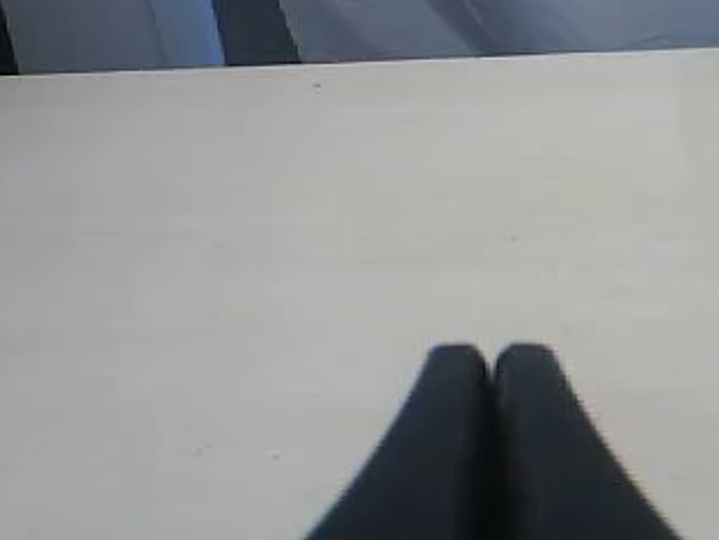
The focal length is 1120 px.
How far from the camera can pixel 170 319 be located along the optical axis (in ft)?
1.65

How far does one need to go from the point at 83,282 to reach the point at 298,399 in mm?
144

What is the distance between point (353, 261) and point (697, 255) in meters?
0.15

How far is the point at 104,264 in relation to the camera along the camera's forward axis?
54.7cm

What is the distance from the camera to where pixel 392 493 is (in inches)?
3.50

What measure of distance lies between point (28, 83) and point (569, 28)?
392 mm

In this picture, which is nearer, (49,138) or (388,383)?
(388,383)

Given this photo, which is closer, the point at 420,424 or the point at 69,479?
the point at 420,424

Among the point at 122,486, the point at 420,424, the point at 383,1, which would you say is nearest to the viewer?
the point at 420,424

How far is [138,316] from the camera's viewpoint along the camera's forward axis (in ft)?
1.66

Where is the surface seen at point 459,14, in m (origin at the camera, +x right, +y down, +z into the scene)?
(0.079, -0.204, 0.887)

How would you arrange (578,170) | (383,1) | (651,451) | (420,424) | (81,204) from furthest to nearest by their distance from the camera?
(383,1)
(81,204)
(578,170)
(651,451)
(420,424)

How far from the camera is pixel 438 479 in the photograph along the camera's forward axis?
9.1 centimetres

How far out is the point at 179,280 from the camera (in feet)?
1.73

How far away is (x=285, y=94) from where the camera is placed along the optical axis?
681mm

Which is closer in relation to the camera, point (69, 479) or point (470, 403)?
point (470, 403)

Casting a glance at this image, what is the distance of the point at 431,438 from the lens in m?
0.10

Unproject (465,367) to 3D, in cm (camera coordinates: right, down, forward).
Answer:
(1.0, 0.9, 11.1)

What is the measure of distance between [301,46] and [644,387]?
0.64 m

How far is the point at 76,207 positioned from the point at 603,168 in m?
0.27

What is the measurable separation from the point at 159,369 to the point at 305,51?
0.57 meters

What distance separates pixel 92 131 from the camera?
0.67 m

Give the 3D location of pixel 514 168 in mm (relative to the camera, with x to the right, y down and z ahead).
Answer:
(78, -51, 568)
